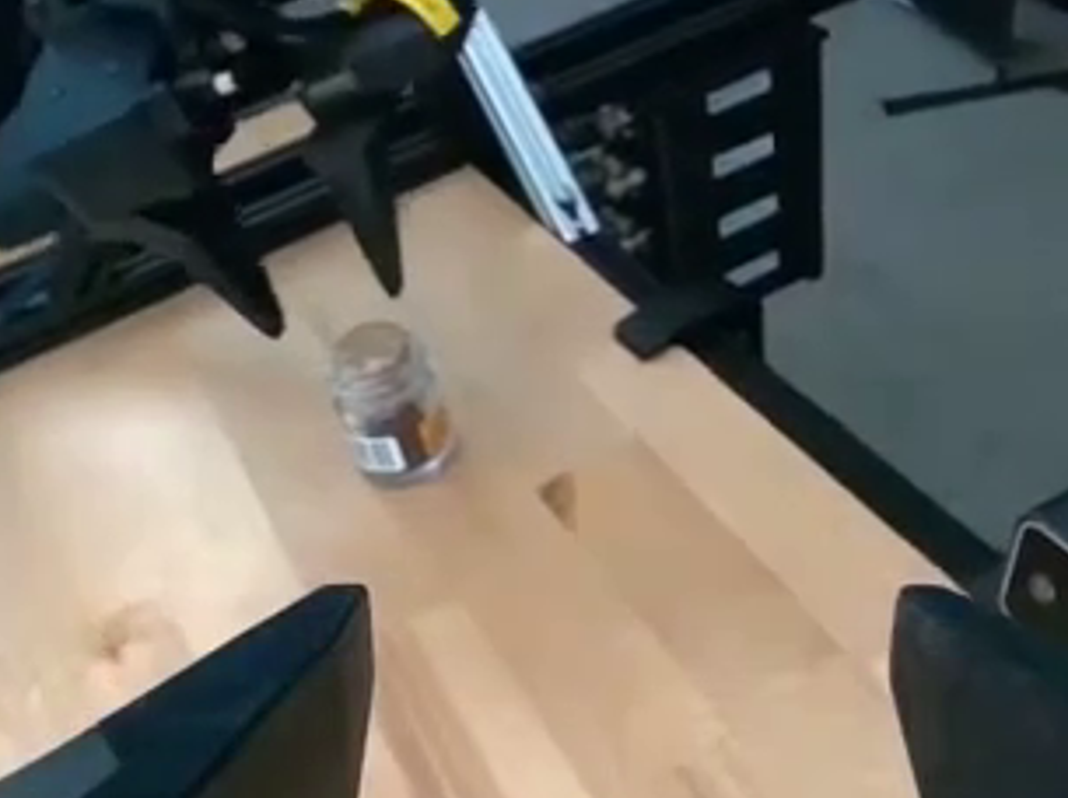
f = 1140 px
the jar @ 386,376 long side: 6.4 cm
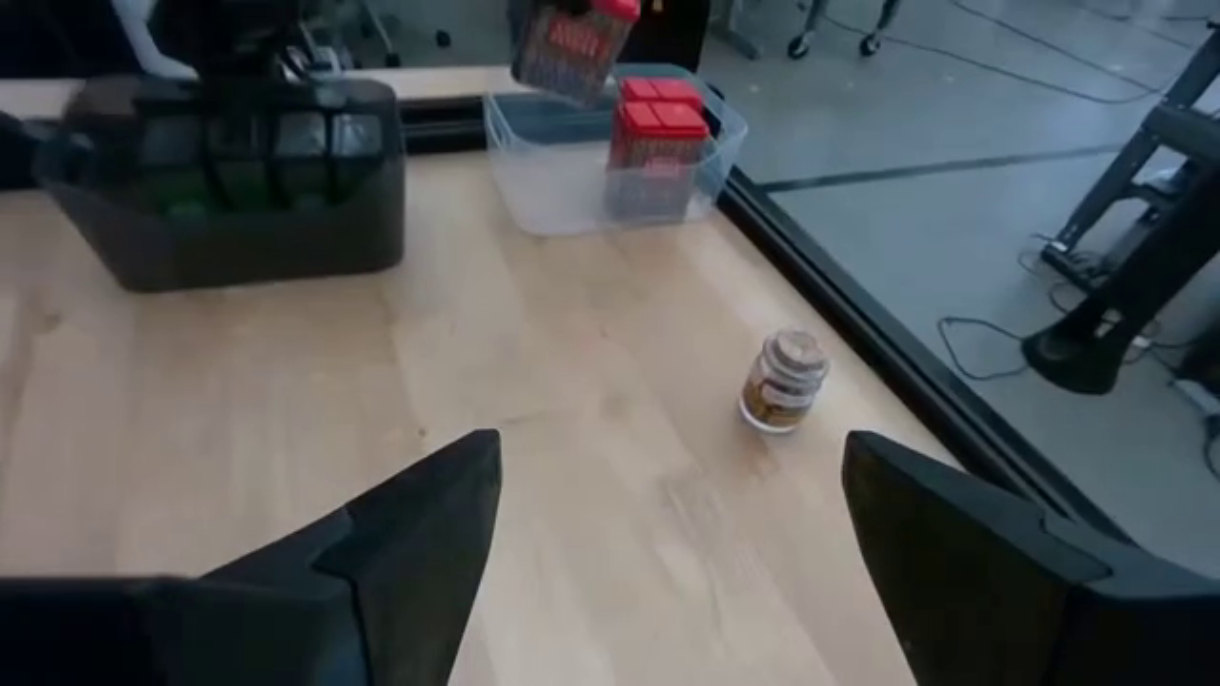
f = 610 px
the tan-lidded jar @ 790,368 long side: 6.6 cm
